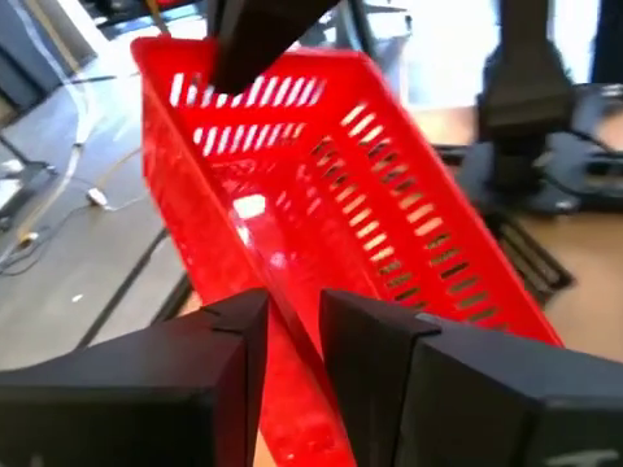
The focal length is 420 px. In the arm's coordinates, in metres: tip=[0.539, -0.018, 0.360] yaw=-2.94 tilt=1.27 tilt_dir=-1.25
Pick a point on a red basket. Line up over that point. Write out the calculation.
Red basket: pixel (310, 200)
Spot straight below the gripper: (303, 321)
Gap right in the image ≈ -0.001 m
Gap up in the image ≈ 0.127 m
Image right, in the arm's axes = (cos(yaw), sin(yaw)) = (cos(-2.94), sin(-2.94)) = (-0.980, -0.200)
Image up, in the arm's axes = (-sin(yaw), cos(yaw)) = (0.200, -0.980)
Move = gap right × image right + gap up × image up = -0.001 × (-0.980, -0.200) + 0.127 × (0.200, -0.980) = (0.026, -0.124) m
Goal = tip + move = (0.539, -0.018) + (0.026, -0.124) = (0.565, -0.142) m
Length of the move = √(0.026² + (-0.124)²) = 0.127 m
Lined up before moving (within 0.02 m)? 0.127 ≥ 0.02, so no
